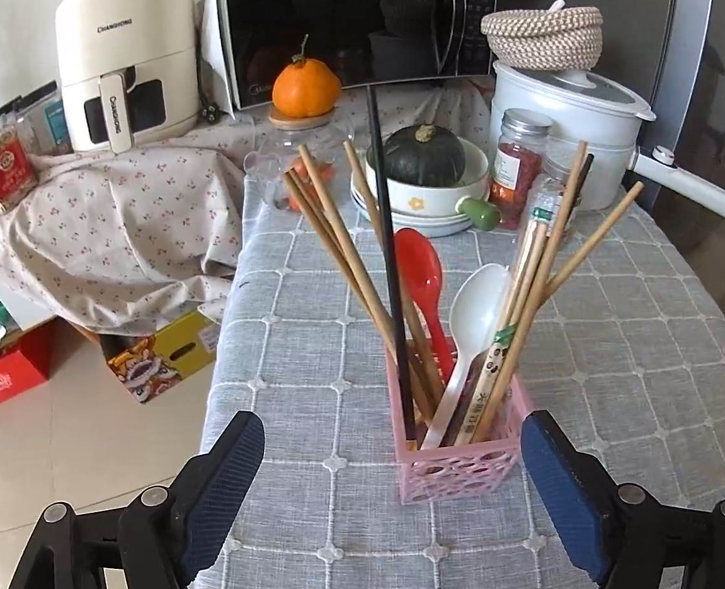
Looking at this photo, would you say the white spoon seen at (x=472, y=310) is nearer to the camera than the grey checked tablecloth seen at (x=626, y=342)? yes
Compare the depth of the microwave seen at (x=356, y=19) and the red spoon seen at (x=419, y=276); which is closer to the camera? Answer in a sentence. It's the red spoon.
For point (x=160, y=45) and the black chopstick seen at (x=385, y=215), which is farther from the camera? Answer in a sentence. Point (x=160, y=45) is the more distant one.
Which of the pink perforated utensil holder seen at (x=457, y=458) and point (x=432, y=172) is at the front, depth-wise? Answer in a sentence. The pink perforated utensil holder seen at (x=457, y=458) is nearer the lens.
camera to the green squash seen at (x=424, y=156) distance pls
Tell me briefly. Depth: 41cm.
